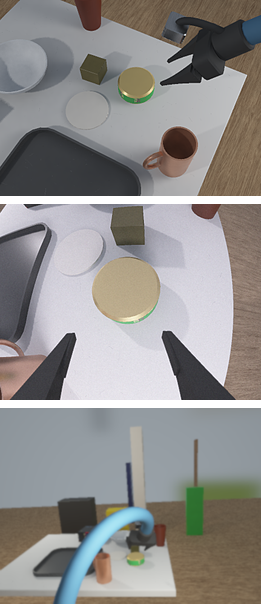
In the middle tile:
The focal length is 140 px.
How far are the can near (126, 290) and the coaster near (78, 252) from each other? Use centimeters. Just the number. 12.7
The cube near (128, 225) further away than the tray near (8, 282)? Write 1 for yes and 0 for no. 0
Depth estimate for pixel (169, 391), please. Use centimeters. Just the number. 16.3
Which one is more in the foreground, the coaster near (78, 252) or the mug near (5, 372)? mug
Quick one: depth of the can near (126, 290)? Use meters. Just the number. 0.168
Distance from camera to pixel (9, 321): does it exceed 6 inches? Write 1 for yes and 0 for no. 1
